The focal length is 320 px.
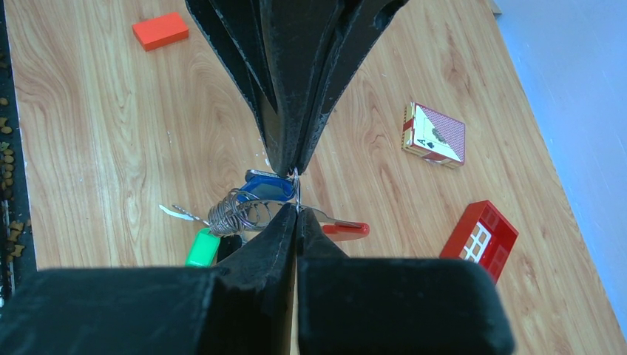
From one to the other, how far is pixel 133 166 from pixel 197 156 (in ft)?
0.193

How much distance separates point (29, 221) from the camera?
26.9 centimetres

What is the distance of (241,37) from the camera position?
0.100m

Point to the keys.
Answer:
(245, 211)

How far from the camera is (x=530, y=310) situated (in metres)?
0.436

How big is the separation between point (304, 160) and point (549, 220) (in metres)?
0.536

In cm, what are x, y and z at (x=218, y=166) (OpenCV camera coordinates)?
(-9.5, -0.9, 33.0)

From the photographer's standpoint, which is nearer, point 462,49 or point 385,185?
point 385,185

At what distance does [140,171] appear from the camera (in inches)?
11.86

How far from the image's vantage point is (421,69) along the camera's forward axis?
47.8cm

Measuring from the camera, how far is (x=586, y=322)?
0.469 m

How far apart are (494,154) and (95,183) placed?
20.62 inches

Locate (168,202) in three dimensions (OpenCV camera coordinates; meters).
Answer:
(-0.136, 0.026, 0.304)

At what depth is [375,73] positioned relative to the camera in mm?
442

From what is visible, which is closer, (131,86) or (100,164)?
(100,164)

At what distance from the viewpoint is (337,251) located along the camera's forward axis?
0.296ft

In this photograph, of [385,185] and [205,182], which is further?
[385,185]

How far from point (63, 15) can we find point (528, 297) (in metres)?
0.654
